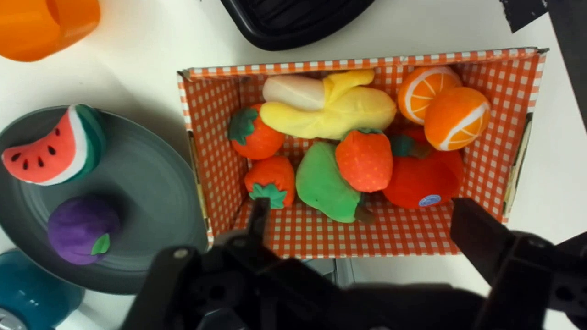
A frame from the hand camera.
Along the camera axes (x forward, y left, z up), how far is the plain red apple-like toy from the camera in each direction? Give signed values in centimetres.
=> (29.6, -11.4, -1.3)
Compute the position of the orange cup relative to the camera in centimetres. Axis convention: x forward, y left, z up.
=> (30.9, 23.2, 12.5)
